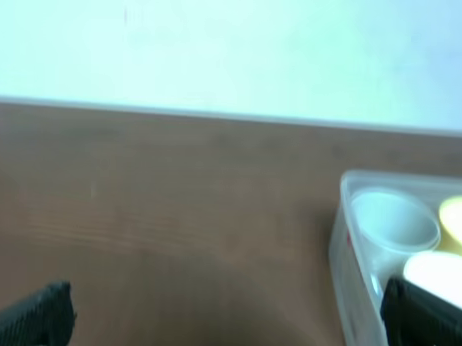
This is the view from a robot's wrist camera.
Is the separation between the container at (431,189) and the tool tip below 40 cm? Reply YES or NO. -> YES
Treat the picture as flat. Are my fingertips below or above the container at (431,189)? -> below
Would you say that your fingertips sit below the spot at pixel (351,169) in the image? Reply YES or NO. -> YES
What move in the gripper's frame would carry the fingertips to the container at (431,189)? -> 20.5 cm to the right / 7.4 cm down / 20.9 cm forward
